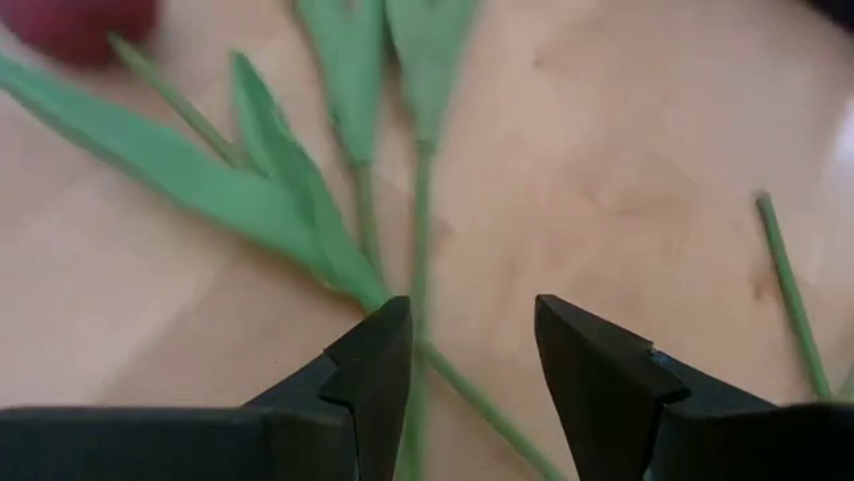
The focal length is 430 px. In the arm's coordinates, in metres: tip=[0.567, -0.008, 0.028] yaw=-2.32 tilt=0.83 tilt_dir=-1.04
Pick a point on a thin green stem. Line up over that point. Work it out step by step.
Thin green stem: pixel (419, 254)
Where the gripper would land: (440, 340)
Gap right in the picture ≈ -0.008 m
Gap up in the picture ≈ 0.027 m
Picture right, in the arm's axes = (cos(yaw), sin(yaw)) = (cos(-2.32), sin(-2.32)) = (-0.681, -0.732)
Picture up, in the arm's axes = (-sin(yaw), cos(yaw)) = (0.732, -0.681)
Move = gap right × picture right + gap up × picture up = -0.008 × (-0.681, -0.732) + 0.027 × (0.732, -0.681) = (0.025, -0.013) m
Goal = tip + move = (0.567, -0.008) + (0.025, -0.013) = (0.592, -0.021) m
Length of the move = √(0.025² + (-0.013)²) = 0.028 m
Lined up already (within 0.02 m)? 0.028 ≥ 0.02, so no
